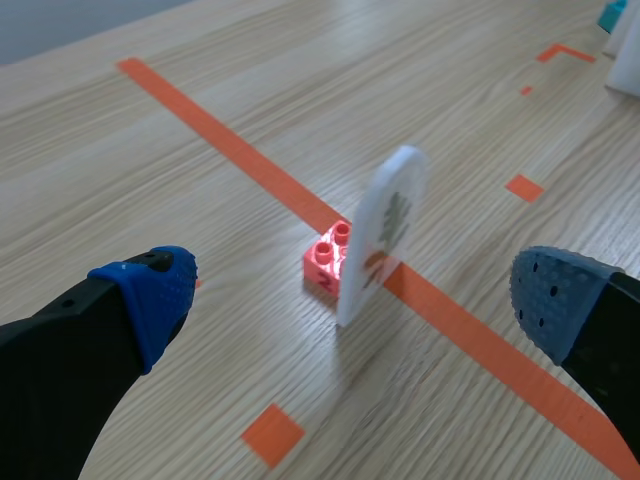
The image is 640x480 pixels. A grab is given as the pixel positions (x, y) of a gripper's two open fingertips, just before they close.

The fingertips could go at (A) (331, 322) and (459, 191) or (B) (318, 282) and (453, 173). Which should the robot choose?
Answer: B

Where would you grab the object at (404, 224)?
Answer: [[358, 198], [417, 233]]

